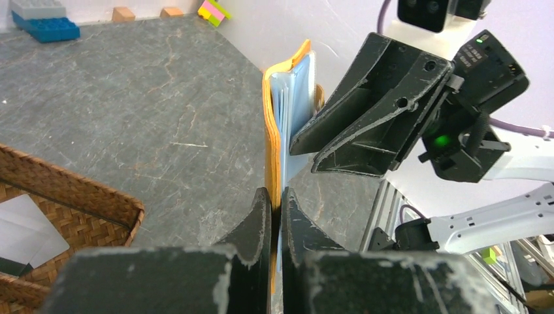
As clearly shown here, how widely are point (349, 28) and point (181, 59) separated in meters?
0.407

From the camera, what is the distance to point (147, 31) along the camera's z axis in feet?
2.055

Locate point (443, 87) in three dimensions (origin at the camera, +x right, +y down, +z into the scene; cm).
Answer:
(12.3, -5.3, 21.3)

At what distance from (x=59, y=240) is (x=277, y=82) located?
0.335 m

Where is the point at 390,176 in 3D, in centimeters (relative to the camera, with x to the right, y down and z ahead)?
(31.9, 5.6, 82.7)

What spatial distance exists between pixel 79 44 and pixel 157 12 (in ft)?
0.813

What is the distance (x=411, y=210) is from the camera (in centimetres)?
81.1

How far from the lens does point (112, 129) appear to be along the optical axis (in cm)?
44.2

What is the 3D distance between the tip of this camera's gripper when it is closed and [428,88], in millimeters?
134

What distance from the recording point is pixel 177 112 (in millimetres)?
536

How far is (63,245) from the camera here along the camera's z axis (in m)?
0.321

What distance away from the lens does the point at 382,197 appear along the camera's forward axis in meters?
0.767

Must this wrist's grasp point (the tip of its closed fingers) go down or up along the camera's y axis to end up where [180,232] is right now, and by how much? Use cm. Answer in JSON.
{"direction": "down", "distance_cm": 9.0}

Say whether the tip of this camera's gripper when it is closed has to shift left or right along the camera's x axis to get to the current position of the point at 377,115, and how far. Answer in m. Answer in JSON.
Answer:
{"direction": "right", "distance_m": 0.070}

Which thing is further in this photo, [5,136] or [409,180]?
[409,180]

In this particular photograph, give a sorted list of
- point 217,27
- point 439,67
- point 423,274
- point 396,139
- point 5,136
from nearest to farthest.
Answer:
point 423,274
point 439,67
point 396,139
point 5,136
point 217,27

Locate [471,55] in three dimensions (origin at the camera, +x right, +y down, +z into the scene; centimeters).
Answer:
(17.5, -9.4, 25.8)

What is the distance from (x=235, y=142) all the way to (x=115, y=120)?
0.706 ft

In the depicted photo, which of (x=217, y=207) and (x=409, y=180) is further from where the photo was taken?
(x=409, y=180)

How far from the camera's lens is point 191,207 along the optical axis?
0.440 m

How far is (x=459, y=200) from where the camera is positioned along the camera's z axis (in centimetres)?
76.7

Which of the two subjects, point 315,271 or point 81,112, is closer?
point 315,271

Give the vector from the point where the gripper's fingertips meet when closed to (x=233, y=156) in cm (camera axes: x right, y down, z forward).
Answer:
(-9.2, -2.2, 40.2)

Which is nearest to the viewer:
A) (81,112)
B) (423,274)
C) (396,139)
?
(423,274)

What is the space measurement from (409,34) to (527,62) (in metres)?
0.537

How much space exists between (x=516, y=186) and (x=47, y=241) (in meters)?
0.923

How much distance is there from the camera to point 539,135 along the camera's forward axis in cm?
32.8
